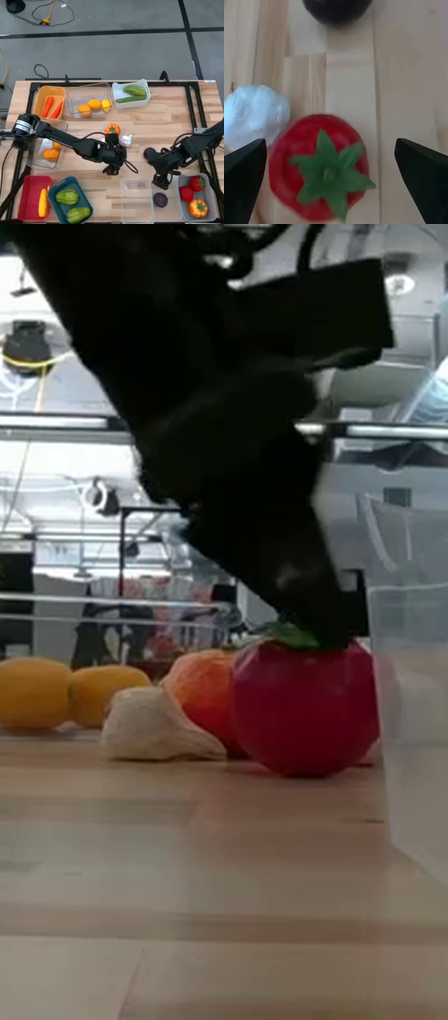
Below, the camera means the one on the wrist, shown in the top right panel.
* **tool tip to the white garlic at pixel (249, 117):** 7.0cm
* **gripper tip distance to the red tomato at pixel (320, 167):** 1.1cm
